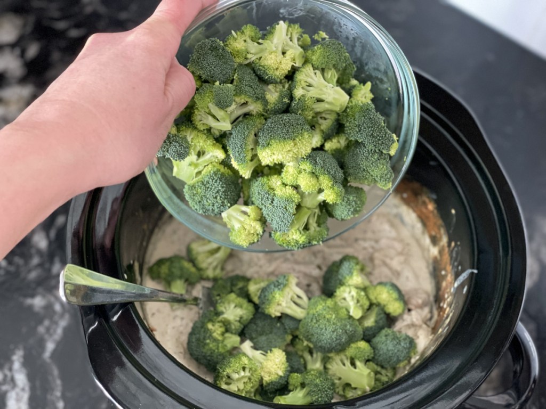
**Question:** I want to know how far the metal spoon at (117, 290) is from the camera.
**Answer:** 0.62 metres

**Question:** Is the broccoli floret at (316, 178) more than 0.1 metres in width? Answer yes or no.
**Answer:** No

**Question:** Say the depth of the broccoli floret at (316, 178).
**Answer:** 0.63 metres

